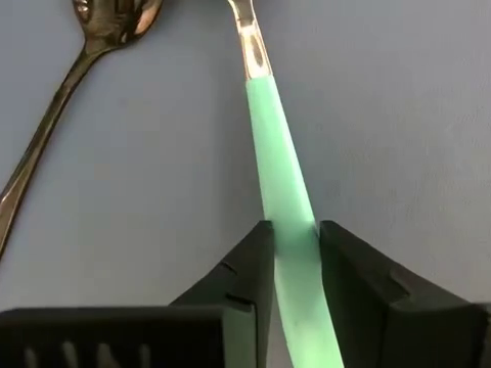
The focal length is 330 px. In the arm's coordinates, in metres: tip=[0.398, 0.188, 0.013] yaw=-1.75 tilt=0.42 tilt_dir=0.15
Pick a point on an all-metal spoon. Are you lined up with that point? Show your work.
All-metal spoon: at (33, 159)
Going straight down, the gripper lands at: (305, 241)
Error right in the picture ≈ -0.103 m
Error up in the picture ≈ 0.028 m
Picture right, in the arm's axes = (cos(yaw), sin(yaw)) = (cos(-1.75), sin(-1.75)) = (-0.178, -0.984)
Picture up, in the arm's axes = (-sin(yaw), cos(yaw)) = (0.984, -0.178)
Move = error right × picture right + error up × picture up = -0.103 × (-0.178, -0.984) + 0.028 × (0.984, -0.178) = (0.046, 0.096) m
Goal = tip + move = (0.398, 0.188) + (0.046, 0.096) = (0.444, 0.284) m
Length of the move = √(0.046² + 0.096²) = 0.106 m
Lined up (within 0.02 m)? 0.106 ≥ 0.02, so no
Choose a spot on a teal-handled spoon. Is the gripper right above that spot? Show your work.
Teal-handled spoon: at (276, 153)
Going straight down, the gripper lands at: (305, 241)
Error right in the picture ≈ -0.009 m
Error up in the picture ≈ 0.028 m
Picture right, in the arm's axes = (cos(yaw), sin(yaw)) = (cos(-1.75), sin(-1.75)) = (-0.178, -0.984)
Picture up, in the arm's axes = (-sin(yaw), cos(yaw)) = (0.984, -0.178)
Move = error right × picture right + error up × picture up = -0.009 × (-0.178, -0.984) + 0.028 × (0.984, -0.178) = (0.029, 0.004) m
Goal = tip + move = (0.398, 0.188) + (0.029, 0.004) = (0.427, 0.192) m
Length of the move = √(0.029² + 0.004²) = 0.029 m
Lined up (within 0.02 m)? 0.029 ≥ 0.02, so no
